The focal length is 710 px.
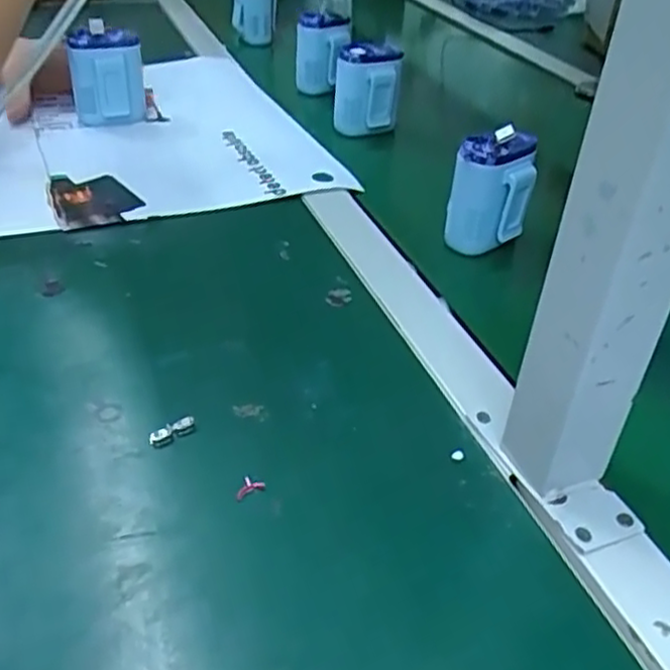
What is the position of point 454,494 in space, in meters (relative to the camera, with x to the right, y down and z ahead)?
(0.059, 0.079, 0.353)

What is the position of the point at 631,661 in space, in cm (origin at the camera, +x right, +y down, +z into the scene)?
(12.0, 13.2, 28.9)

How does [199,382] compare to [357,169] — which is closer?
[199,382]

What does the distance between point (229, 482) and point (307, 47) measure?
1.911ft

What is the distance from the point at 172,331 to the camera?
1.437 ft

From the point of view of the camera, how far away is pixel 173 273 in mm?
494

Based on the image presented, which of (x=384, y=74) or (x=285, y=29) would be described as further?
(x=285, y=29)

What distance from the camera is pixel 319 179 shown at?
635 millimetres

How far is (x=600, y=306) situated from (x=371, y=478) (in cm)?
14.3

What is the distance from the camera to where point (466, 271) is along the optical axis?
55.6 centimetres

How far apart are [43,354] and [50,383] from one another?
2.6cm

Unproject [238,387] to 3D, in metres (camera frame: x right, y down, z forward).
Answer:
(-0.055, 0.030, 0.408)

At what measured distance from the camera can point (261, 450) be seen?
37.1cm

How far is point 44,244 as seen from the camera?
535 mm

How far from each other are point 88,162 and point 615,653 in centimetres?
62.5

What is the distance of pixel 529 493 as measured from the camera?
353 millimetres

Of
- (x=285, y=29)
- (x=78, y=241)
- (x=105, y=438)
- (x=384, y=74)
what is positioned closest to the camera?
(x=105, y=438)

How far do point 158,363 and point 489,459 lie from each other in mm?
194

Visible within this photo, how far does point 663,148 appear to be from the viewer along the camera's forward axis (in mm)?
246

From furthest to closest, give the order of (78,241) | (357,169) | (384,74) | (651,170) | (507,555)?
1. (357,169)
2. (384,74)
3. (78,241)
4. (507,555)
5. (651,170)

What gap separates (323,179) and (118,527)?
0.396 meters

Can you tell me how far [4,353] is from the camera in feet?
1.399
